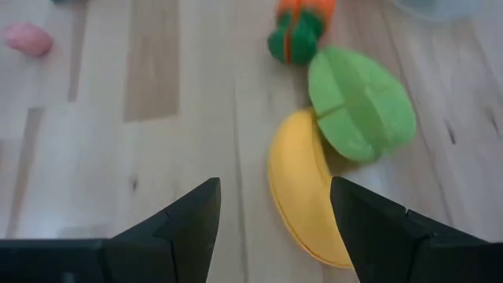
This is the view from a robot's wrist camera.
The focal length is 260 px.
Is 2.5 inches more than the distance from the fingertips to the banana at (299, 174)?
yes
